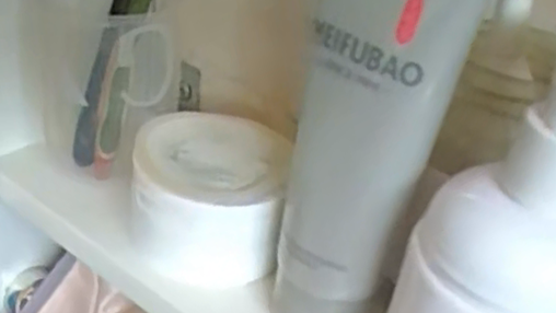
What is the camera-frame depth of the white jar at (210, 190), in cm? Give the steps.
Edge pixels: (210, 112), (210, 287)
Real size across the view ≈ 7.1 cm
Size in the image = 287 - 112 = 175 px
Focal length ≈ 760 px
Distance = focal length * real size / size in the image = 760 * 7.1 / 175 = 30.8 cm
